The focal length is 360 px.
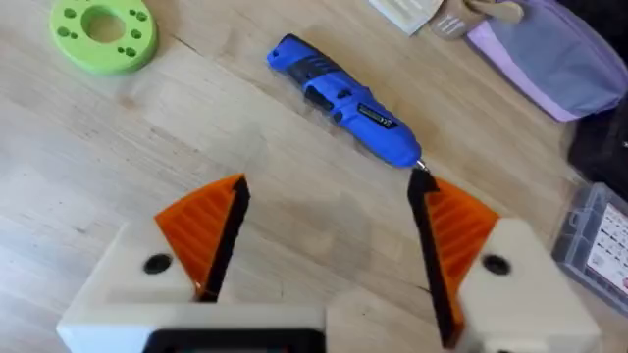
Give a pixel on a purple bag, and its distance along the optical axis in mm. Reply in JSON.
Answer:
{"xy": [549, 49], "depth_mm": 459}

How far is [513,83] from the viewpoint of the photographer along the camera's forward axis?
0.527m

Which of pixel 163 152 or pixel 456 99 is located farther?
pixel 456 99

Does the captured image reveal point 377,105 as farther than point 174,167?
Yes

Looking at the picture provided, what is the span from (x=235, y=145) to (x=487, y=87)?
362 mm

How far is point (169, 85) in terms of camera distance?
0.380 meters

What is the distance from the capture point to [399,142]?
408mm

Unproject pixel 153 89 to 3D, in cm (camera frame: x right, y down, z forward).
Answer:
(-17.1, -8.6, 37.5)

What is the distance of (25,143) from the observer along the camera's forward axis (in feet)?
1.099

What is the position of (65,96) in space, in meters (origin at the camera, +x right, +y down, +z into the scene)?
(-0.246, -0.074, 0.350)

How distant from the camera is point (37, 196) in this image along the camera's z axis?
33.3 centimetres

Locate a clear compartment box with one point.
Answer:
(599, 235)

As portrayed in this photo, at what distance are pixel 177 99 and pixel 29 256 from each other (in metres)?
0.198

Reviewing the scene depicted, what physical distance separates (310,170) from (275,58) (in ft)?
0.426

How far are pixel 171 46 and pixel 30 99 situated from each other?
0.459 ft

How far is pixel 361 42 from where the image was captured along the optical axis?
1.505ft

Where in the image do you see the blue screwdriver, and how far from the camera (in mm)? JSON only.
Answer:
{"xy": [343, 97], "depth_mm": 398}

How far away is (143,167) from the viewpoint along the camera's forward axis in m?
0.363

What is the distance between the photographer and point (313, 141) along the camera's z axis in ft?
1.384

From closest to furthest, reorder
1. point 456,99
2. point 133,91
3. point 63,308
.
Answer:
point 63,308, point 133,91, point 456,99
